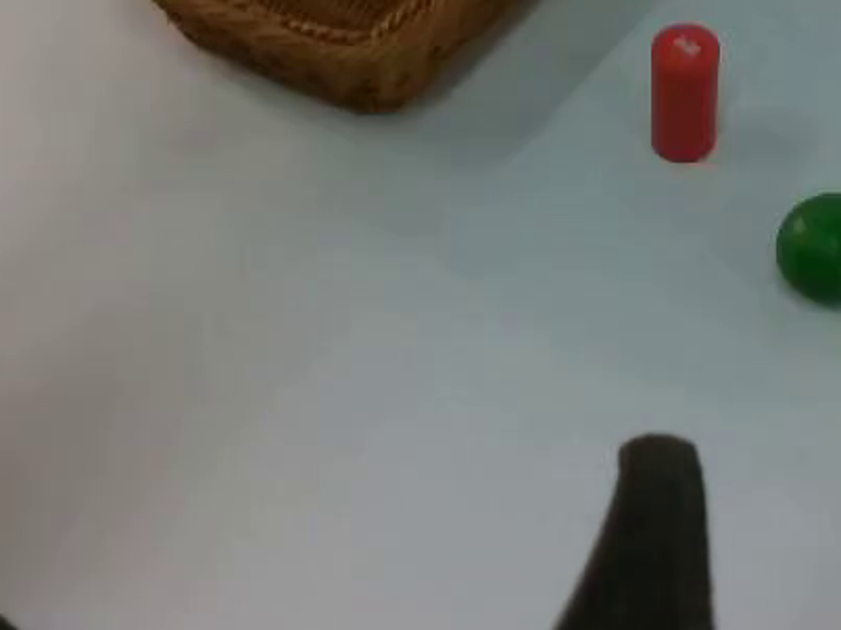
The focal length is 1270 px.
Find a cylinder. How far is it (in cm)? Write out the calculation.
Location: (683, 90)
Opposite edges: (652, 92), (718, 92)
Apparent size = 718 - 652 = 66 px
Actual size ≈ 2.8 cm
Distance = focal length * actual size / apparent size = 1270 * 2.8 / 66 = 53.9 cm
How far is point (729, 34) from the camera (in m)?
0.62
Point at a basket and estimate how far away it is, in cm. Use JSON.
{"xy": [230, 15], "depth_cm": 54.7}
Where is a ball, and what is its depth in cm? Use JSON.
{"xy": [831, 247], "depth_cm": 48.3}
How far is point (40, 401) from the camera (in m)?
0.49
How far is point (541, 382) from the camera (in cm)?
48.7
